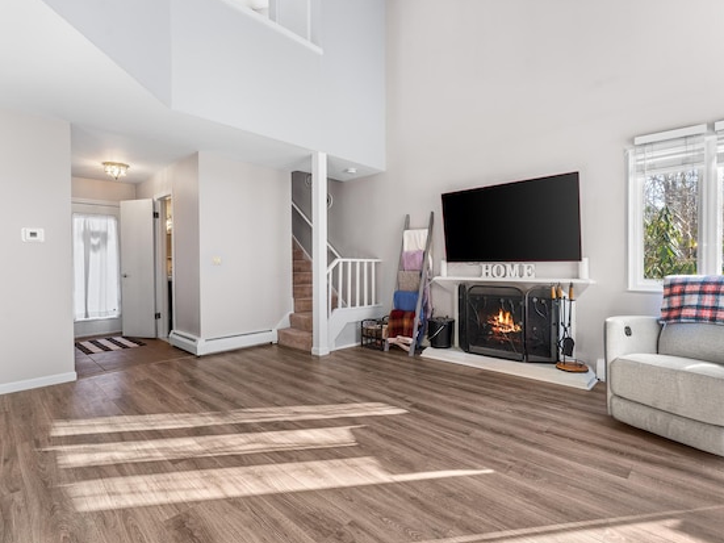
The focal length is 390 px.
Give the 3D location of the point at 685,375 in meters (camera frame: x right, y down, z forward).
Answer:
(1.79, 0.57, 2.07)

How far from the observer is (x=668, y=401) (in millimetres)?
2133

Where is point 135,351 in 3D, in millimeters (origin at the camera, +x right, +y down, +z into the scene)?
(-2777, 989, 4913)

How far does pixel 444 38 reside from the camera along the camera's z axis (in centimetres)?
459

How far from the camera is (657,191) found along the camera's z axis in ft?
10.4

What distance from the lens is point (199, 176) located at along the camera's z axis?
4.65m

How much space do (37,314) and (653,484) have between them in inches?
184

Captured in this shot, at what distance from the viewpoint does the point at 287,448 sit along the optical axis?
2.25 metres

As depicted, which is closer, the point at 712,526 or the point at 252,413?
the point at 712,526

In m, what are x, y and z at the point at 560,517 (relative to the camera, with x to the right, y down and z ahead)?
(0.82, 1.02, 1.57)

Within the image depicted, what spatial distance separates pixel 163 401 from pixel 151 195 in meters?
3.84

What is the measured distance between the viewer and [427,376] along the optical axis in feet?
11.9

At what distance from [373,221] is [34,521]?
448 cm

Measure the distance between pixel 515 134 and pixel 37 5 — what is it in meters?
3.77

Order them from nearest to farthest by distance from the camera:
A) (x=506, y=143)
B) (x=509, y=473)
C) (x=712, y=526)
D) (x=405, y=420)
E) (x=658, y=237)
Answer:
(x=712, y=526) < (x=509, y=473) < (x=405, y=420) < (x=658, y=237) < (x=506, y=143)

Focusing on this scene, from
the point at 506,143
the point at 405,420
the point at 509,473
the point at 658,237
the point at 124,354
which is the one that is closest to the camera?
the point at 509,473

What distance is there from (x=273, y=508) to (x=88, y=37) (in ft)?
9.23

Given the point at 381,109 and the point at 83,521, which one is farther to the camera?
the point at 381,109

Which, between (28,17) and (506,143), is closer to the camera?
(28,17)

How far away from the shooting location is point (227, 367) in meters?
4.08

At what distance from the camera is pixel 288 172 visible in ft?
18.1

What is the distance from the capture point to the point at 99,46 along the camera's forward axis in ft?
8.16

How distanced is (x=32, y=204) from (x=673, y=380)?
500 centimetres
